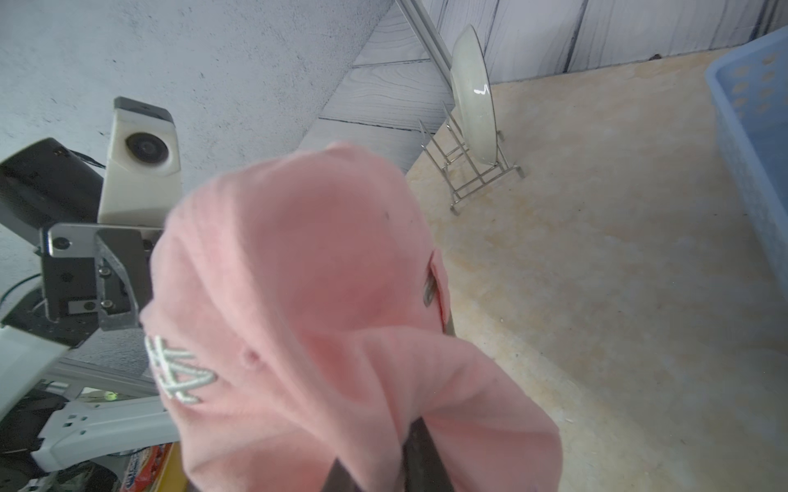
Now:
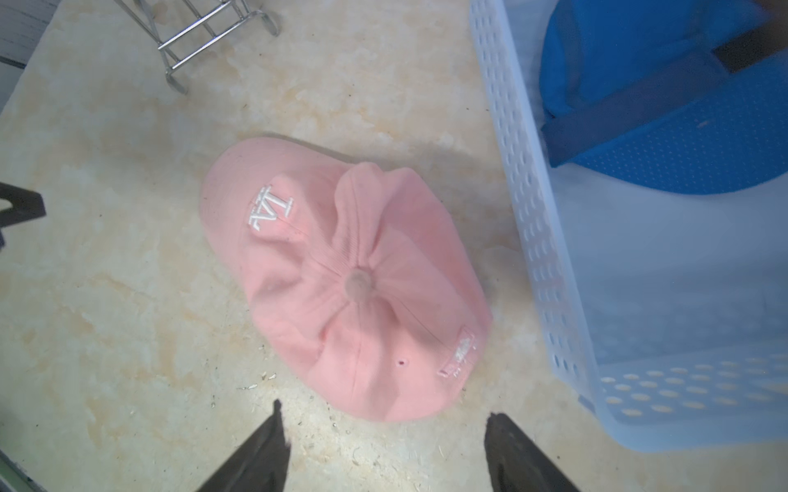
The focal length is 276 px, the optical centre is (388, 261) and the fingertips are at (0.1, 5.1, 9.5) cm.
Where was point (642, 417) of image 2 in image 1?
out of view
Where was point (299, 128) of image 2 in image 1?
[533, 233]
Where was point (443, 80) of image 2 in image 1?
[683, 192]
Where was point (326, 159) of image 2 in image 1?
[552, 254]
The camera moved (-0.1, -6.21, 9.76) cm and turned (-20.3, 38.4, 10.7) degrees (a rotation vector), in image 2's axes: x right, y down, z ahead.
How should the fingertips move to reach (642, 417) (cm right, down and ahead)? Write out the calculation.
Same point in image 1: out of view, so can't triangulate
Depth by eye ≈ 14.1 cm
Right of the camera ≈ 13.1 cm
Down from the camera ≈ 7.4 cm
From the fingertips = (right, down, depth) - fingertips = (13.1, 7.4, 14.1) - (0.1, 5.1, 9.5) = (13.0, 2.3, 4.6) cm
Would the fingertips close on that exact spot? no
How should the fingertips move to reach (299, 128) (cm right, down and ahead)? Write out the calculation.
Same point in image 1: (533, 233)
Lens distortion: small
With the camera's turn undone = (533, 233) rotated by (20.3, -38.4, -10.7) degrees = (322, 121)
Shift in x = 322 - 299 = 23 px
Pixels from centre = 322 - 388 = -66 px
Depth = (focal length × move right - pixels from centre × move ahead) / shift = (276 × (-0.1) - (-66) × 9.76) / 23 = (-27.6 - (-644.16)) / 23 = 616.56 / 23 = 26.8 cm
Right of the camera ≈ -8.6 cm
Down from the camera ≈ -12.0 cm
From the fingertips = (right, down, depth) - fingertips = (-8.6, -12.0, 26.8) - (0.1, 5.1, 9.5) = (-8.7, -17.1, 17.3) cm
Would the fingertips close on that exact spot? no
